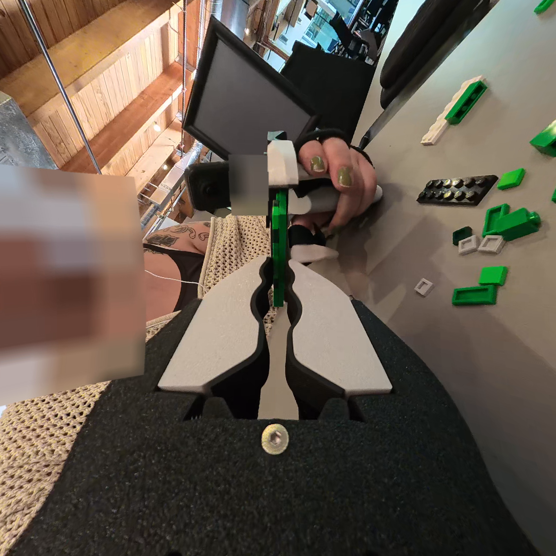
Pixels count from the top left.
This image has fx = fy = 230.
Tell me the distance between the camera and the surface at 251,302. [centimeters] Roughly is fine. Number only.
9
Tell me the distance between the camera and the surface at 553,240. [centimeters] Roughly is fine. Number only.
9
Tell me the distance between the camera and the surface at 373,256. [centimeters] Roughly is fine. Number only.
19
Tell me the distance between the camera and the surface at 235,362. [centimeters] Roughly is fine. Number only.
7
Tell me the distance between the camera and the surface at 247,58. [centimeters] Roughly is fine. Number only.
52
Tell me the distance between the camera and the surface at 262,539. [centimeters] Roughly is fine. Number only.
4
